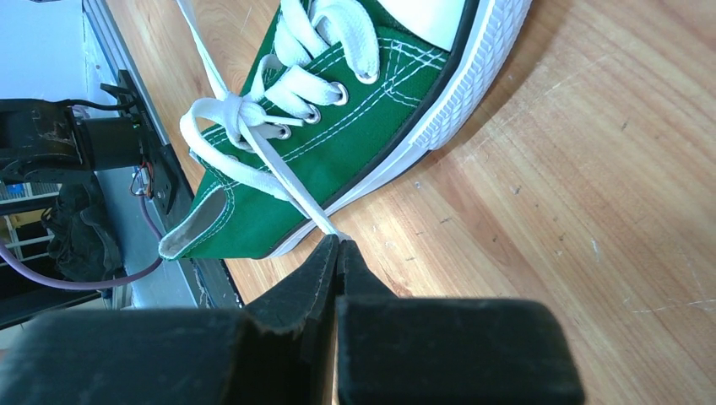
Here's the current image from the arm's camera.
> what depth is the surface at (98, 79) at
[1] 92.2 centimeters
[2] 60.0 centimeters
2
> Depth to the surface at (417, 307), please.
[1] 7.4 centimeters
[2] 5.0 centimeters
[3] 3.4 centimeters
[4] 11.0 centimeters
3
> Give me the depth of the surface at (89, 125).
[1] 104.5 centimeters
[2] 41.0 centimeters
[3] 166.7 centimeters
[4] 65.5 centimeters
2
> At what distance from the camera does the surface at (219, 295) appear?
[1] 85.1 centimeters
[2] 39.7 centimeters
2
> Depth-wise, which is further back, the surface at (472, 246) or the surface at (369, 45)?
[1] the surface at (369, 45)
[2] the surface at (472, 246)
2
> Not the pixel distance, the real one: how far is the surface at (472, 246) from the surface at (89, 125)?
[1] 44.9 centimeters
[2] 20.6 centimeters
1
